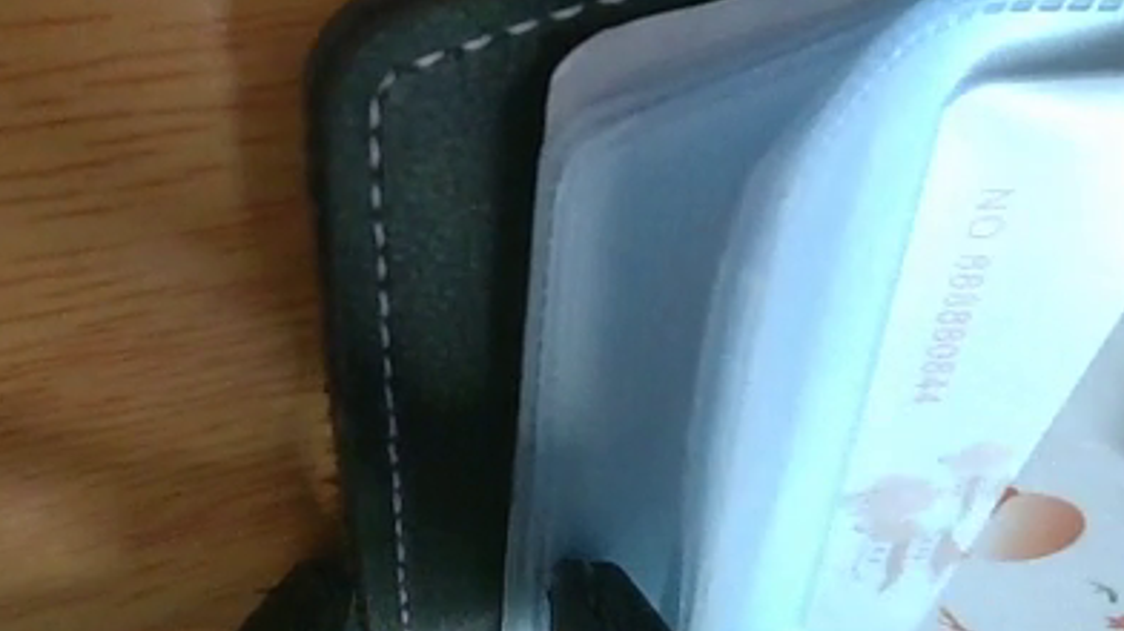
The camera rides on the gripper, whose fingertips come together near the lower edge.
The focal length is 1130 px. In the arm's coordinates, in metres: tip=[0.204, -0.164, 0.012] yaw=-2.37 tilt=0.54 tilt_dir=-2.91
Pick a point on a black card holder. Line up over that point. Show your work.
Black card holder: pixel (434, 67)
Spot straight below the gripper: (454, 621)
Error right in the image ≈ 0.001 m
Error up in the image ≈ 0.054 m
Image right, in the arm's axes = (cos(yaw), sin(yaw)) = (cos(-2.37), sin(-2.37)) = (-0.717, -0.697)
Image up, in the arm's axes = (-sin(yaw), cos(yaw)) = (0.697, -0.717)
Move = error right × image right + error up × image up = 0.001 × (-0.717, -0.697) + 0.054 × (0.697, -0.717) = (0.037, -0.039) m
Target = tip + move = (0.204, -0.164) + (0.037, -0.039) = (0.241, -0.203) m
Length of the move = √(0.037² + (-0.039)²) = 0.054 m
Lined up to begin with (within 0.02 m)? 0.054 ≥ 0.02, so no
